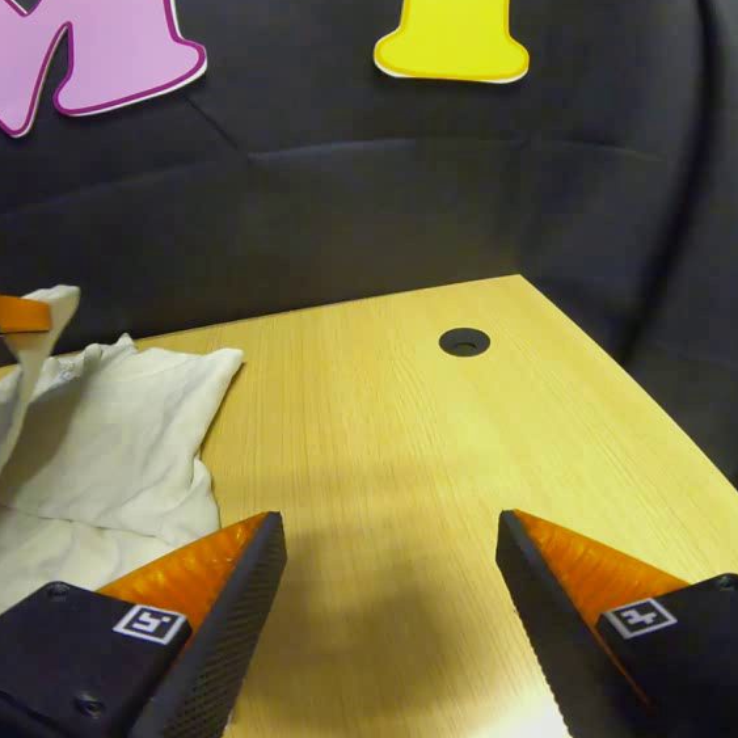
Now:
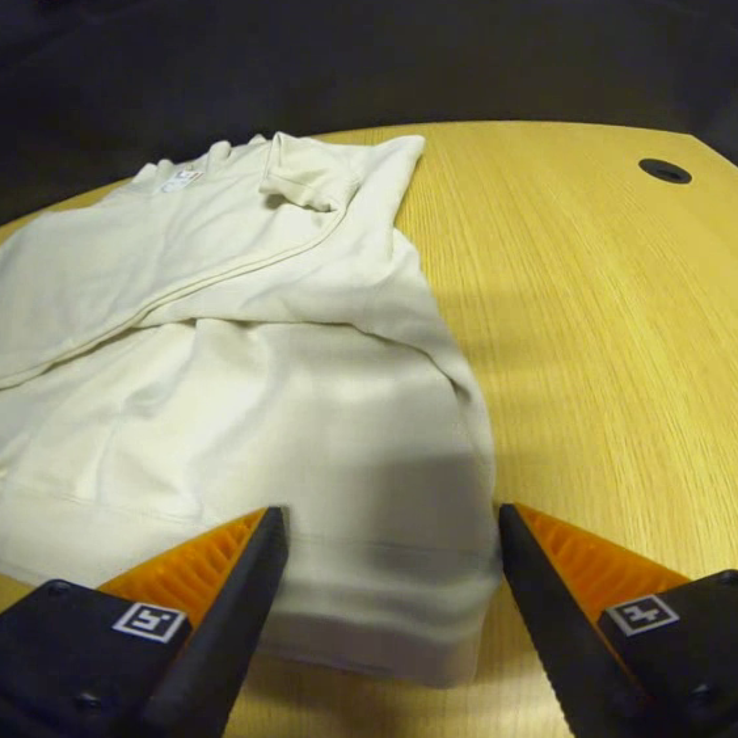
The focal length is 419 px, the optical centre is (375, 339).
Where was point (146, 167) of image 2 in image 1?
[42, 353]
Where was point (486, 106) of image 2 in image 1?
[308, 293]
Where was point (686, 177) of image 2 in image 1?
[484, 344]
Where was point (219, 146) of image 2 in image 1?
[92, 347]
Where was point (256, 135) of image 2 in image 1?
[123, 330]
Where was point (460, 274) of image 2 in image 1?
[240, 491]
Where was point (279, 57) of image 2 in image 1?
[125, 268]
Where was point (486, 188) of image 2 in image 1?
[284, 396]
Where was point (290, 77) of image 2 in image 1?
[137, 285]
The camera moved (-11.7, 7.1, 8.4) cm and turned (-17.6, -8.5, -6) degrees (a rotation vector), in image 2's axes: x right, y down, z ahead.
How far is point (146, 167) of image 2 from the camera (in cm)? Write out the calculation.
Same point in image 1: (42, 353)
Lens distortion: too large to triangulate
Estimated depth ≈ 44.0 cm
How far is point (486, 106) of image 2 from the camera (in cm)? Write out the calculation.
Same point in image 1: (308, 293)
Lens distortion: too large to triangulate
Estimated depth ≈ 38.5 cm
